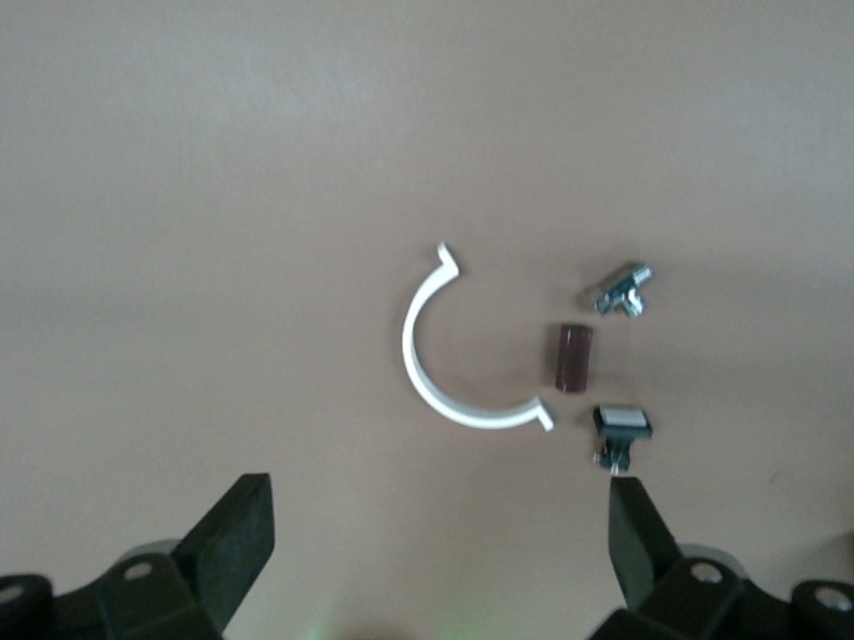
Fingertips to the white curved clip: how far (mm)? No need to be exact. Answer in JSON.
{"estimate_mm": 379}

